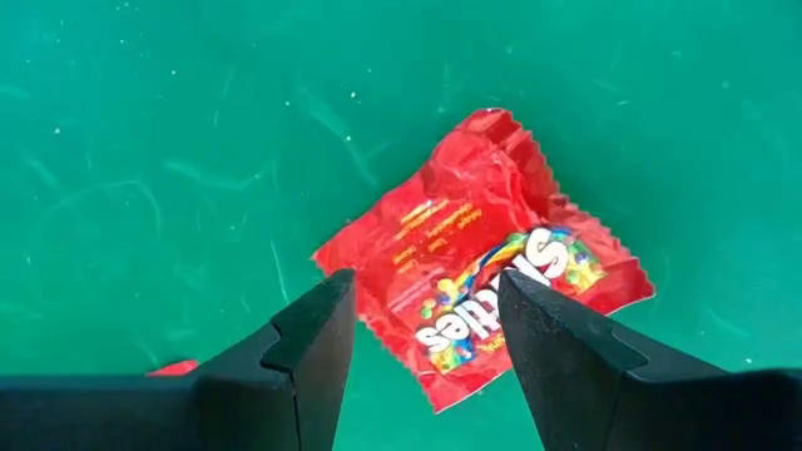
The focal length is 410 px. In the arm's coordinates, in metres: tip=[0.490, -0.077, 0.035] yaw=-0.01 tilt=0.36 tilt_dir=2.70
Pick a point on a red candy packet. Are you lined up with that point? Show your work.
Red candy packet: pixel (480, 218)
Spot straight below the gripper: (455, 267)
Error right in the image ~ 0.007 m
Error up in the image ~ 0.017 m
Image right, in the arm's axes = (cos(yaw), sin(yaw)) = (cos(-0.01), sin(-0.01)) = (1.000, -0.010)
Image up, in the arm's axes = (-sin(yaw), cos(yaw)) = (0.010, 1.000)
Move = error right * image right + error up * image up = 0.007 * (1.000, -0.010) + 0.017 * (0.010, 1.000) = (0.007, 0.017) m
Goal = tip + move = (0.490, -0.077) + (0.007, 0.017) = (0.497, -0.060) m
Length of the move = sqrt(0.007**2 + 0.017**2) = 0.018 m
Lined up (within 0.02 m)? 0.018 < 0.02, so yes
